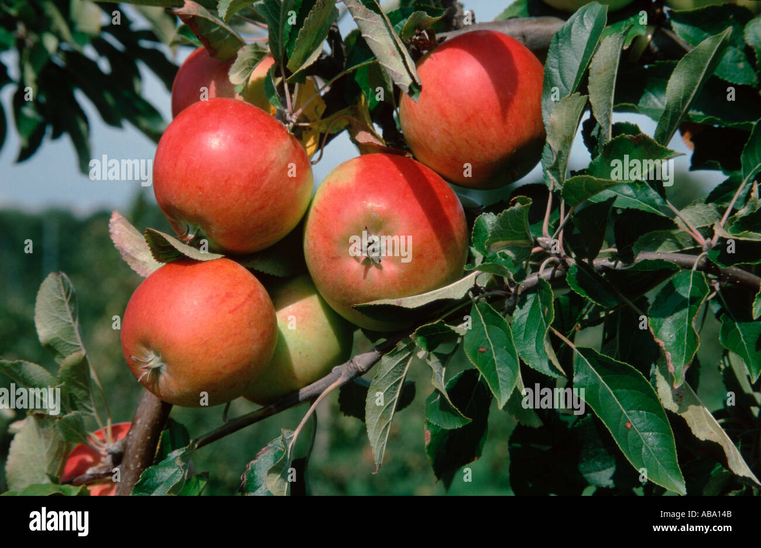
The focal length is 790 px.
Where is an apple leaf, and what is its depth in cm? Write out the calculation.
Position in the image: (630, 415)
Edge pixels: (581, 347), (685, 492)
Size in pixels = √((685 − 581)² + (492 − 347)²) = 178 px
Actual size ≈ 7.5 cm
Depth = focal length × actual size / size in pixels = 790 × 7.5 / 178 = 33.3 cm
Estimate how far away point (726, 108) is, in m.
0.428
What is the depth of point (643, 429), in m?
0.331
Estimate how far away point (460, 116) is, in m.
0.385
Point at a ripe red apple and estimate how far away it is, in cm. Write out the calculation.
Position in the image: (388, 216)
Edge pixels: (314, 281), (449, 187)
Size in pixels = √((449 − 314)² + (281 − 187)²) = 165 px
Actual size ≈ 7.9 cm
Depth = focal length × actual size / size in pixels = 790 × 7.9 / 165 = 37.8 cm
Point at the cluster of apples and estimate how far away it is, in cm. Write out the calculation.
Position in the image: (356, 198)
Edge pixels: (124, 354), (539, 64)
Size in pixels = √((539 − 124)² + (354 − 64)²) = 506 px
Actual size ≈ 24.4 cm
Depth = focal length × actual size / size in pixels = 790 × 24.4 / 506 = 38.1 cm
